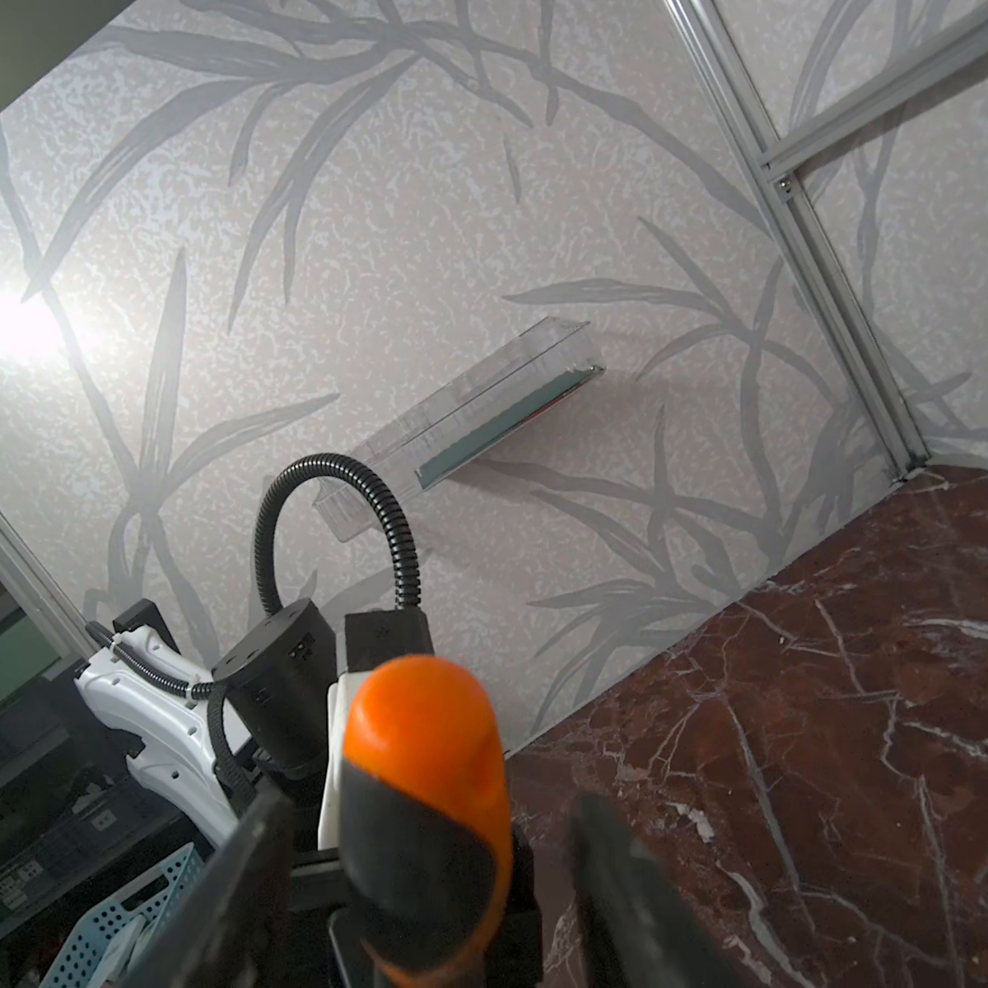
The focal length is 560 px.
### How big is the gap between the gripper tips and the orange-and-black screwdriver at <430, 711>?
I'd put it at 3 centimeters.

